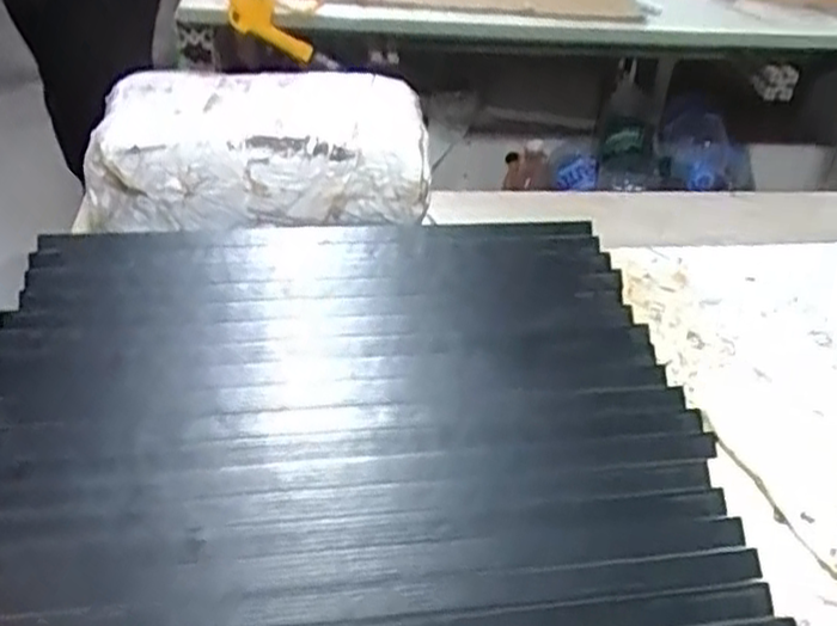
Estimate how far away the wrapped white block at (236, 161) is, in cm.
68.3
